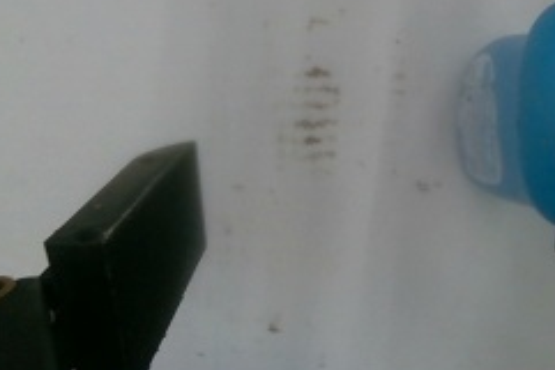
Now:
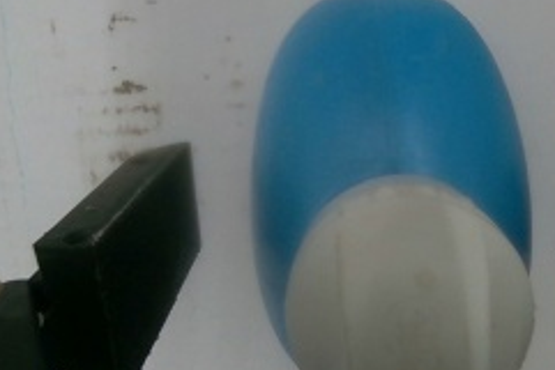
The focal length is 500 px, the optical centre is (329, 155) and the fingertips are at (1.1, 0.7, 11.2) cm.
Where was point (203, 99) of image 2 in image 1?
[373, 85]
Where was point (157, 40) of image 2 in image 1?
[343, 38]
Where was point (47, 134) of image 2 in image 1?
[249, 103]
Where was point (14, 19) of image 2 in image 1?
[238, 16]
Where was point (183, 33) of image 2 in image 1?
[363, 35]
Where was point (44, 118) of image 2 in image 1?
[249, 90]
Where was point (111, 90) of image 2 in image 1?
[303, 73]
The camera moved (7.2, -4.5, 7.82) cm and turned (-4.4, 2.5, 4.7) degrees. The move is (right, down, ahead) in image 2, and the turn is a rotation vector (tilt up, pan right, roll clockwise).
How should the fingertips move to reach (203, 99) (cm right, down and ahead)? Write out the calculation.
Match in image 1: (373, 85)
Lens distortion: small
Corrected for the turn = (373, 85) rotated by (4.4, -2.5, -4.7) degrees = (344, 43)
Parallax in x = 344 - 203 = 141 px
Pixels from centre = 344 - 329 = 15 px
Depth = (focal length · move right - pixels from centre · move ahead) / parallax = (500 · 7.2 - 15 · 7.82) / 141 = (3600 - 117.3) / 141 = 3482.7 / 141 = 24.7 cm
Right of the camera = (x - centre x) · depth / focal length = (203 - 329) · 24.7 / 500 = -6.2 cm
Down from the camera = (y - centre y) · depth / focal length = (99 - 155) · 24.7 / 500 = -2.8 cm
Offset = (right, down, depth) - fingertips = (-6.2, -2.8, 24.7) - (1.1, 0.7, 11.2) = (-7.3, -3.5, 13.5) cm
Between the fingers? no
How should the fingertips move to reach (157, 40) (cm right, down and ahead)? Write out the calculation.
Match in image 1: (343, 38)
Lens distortion: small
Corrected for the turn = (343, 38) rotated by (4.4, -2.5, -4.7) degrees = (310, -3)
Parallax in x = 310 - 157 = 153 px
Pixels from centre = 310 - 329 = -19 px
Depth = (focal length · move right - pixels from centre · move ahead) / parallax = (500 · 7.2 - (-19) · 7.82) / 153 = (3600 - (-148.58)) / 153 = 3748.58 / 153 = 24.5 cm
Right of the camera = (x - centre x) · depth / focal length = (157 - 329) · 24.5 / 500 = -8.4 cm
Down from the camera = (y - centre y) · depth / focal length = (40 - 155) · 24.5 / 500 = -5.6 cm
Offset = (right, down, depth) - fingertips = (-8.4, -5.6, 24.5) - (1.1, 0.7, 11.2) = (-9.5, -6.3, 13.3) cm
Between the fingers? no
